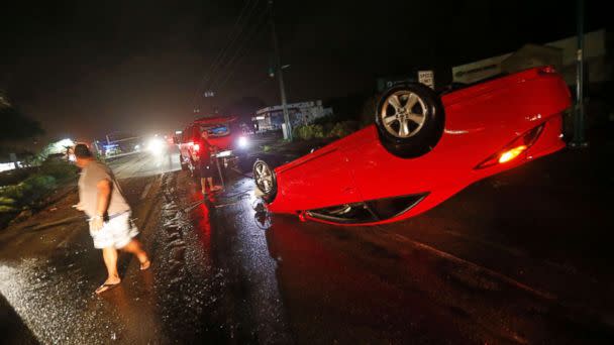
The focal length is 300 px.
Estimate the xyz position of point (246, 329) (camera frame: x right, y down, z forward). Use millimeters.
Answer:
(-490, 1282, 2428)

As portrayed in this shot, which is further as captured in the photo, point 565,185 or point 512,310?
point 565,185

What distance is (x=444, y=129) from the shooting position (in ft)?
8.75

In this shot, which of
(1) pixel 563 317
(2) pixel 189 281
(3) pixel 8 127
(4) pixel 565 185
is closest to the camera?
(1) pixel 563 317

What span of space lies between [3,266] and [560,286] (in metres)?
7.58

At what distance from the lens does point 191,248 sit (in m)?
4.38

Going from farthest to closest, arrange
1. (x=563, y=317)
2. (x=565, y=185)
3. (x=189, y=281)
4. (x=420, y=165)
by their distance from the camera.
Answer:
1. (x=565, y=185)
2. (x=189, y=281)
3. (x=420, y=165)
4. (x=563, y=317)

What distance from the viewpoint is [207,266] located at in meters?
3.71

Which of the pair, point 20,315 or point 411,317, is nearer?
point 411,317

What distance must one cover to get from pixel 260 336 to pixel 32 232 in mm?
7662

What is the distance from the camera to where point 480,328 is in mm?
2098

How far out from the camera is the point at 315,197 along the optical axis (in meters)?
3.81

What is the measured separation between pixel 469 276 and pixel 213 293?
2.48m

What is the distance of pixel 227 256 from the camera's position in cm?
392

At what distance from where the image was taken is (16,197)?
33.8 ft

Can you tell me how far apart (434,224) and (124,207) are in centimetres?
392

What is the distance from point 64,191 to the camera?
42.5 ft

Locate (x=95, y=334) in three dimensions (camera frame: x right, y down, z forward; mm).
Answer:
(-1944, 1489, 2732)

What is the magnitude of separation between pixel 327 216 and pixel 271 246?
87cm

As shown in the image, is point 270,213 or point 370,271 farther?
point 270,213

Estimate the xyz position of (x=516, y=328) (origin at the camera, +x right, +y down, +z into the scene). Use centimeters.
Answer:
(145, 108, 205)

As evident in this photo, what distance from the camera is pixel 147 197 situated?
28.8 feet

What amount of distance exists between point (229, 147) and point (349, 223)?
33.0 ft
